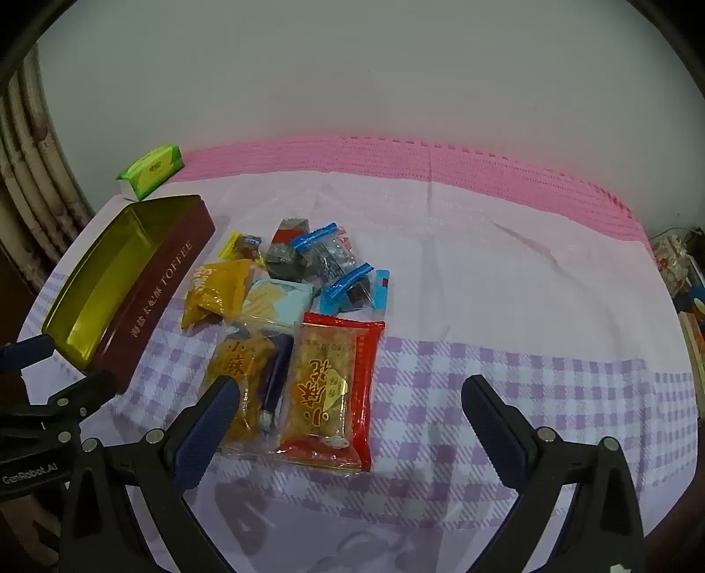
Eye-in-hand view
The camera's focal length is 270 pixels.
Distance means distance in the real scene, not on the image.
**Can you estimate how far pixel <547, 133> is from pixel <438, 180>?**
Approx. 10.7 in

**Please report the distance between the lens and pixel <155, 396>.**
Approx. 6.9 in

**What's the depth to pixel <246, 308>?**
Approx. 8.2 in

**What is the depth value of pixel <129, 187>?**
Approx. 14.7 in

